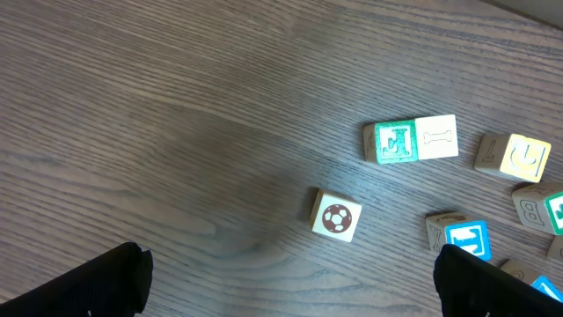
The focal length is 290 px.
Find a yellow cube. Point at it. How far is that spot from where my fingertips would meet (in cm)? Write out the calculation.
Where the fingertips would meet: pixel (279, 260), depth ≈ 9.5 cm
Yellow cube: pixel (513, 154), depth ≈ 20.8 cm
Ahead = object depth − fingertip depth = 20.8 − 9.5 = 11.3 cm
Right of the fingertips ≈ 17.1 cm
Down from the fingertips ≈ -3.7 cm
Straight-line distance = √(ahead² + right² + down²) = √(11.3² + 17.1² + (-3.7)²) = 20.8 cm
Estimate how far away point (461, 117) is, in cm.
23.8
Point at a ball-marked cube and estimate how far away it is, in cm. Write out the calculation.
Position in the image: (335, 215)
Opposite edges: (313, 208), (356, 222)
Apparent size = √((356 − 313)² + (222 − 208)²) = 45 px
True size ≈ 3.3 cm
Depth = focal length × true size ÷ apparent size = 290 × 3.3 ÷ 45 = 21.3 cm
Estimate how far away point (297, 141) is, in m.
0.24
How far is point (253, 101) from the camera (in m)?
0.24
